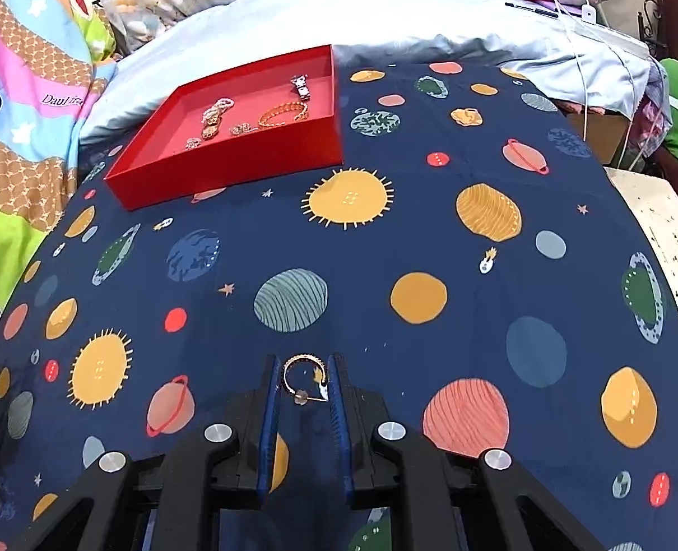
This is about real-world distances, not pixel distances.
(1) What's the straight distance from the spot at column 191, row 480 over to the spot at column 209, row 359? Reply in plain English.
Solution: Roughly 6.1 inches.
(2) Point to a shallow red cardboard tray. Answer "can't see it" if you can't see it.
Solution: column 224, row 173
